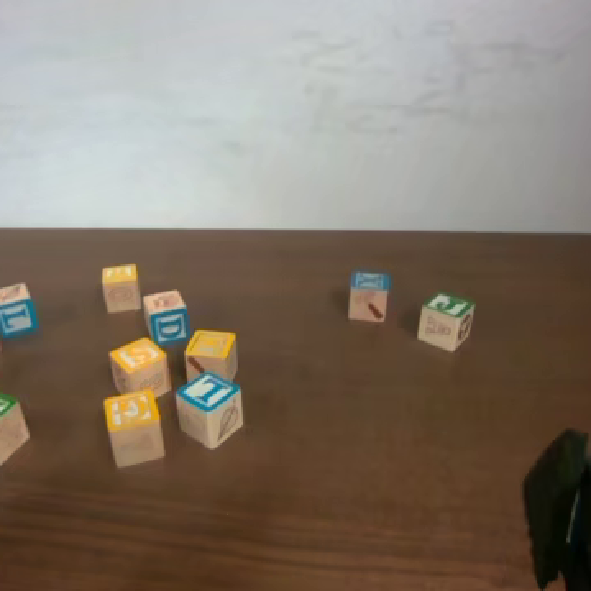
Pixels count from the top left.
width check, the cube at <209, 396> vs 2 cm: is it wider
Yes.

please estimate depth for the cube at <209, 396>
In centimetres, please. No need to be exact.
Approximately 33 cm.

